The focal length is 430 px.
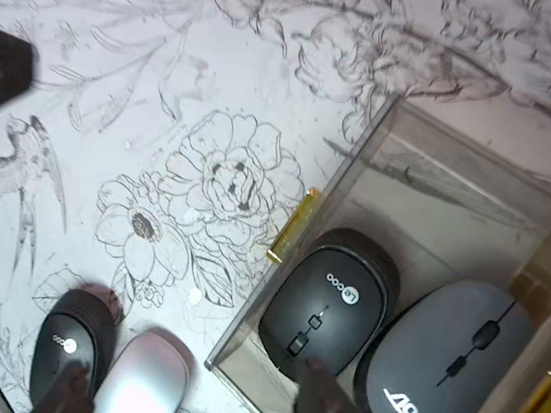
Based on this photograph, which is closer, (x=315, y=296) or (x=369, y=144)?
(x=315, y=296)

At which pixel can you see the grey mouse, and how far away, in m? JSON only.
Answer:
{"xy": [444, 359], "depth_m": 0.269}

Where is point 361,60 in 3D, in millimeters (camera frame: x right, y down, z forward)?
(61, -102, 325)

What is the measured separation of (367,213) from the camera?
32.3cm

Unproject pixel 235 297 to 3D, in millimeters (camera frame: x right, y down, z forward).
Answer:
(-33, 62, 333)

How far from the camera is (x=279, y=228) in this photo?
33.0cm

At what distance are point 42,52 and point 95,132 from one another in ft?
0.321

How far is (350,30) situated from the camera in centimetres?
32.6

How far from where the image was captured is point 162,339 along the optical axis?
0.331 meters

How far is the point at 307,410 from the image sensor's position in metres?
0.093

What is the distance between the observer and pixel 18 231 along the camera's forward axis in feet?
1.177

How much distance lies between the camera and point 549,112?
310mm

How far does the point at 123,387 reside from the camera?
0.318m

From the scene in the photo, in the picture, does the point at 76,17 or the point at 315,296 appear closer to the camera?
the point at 315,296

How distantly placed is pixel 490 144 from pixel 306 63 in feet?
0.434

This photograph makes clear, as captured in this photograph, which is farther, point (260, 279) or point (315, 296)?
point (260, 279)

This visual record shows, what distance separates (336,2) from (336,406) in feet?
0.995

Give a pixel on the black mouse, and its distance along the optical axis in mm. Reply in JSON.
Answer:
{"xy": [325, 302], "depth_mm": 283}

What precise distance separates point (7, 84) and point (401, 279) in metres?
0.272
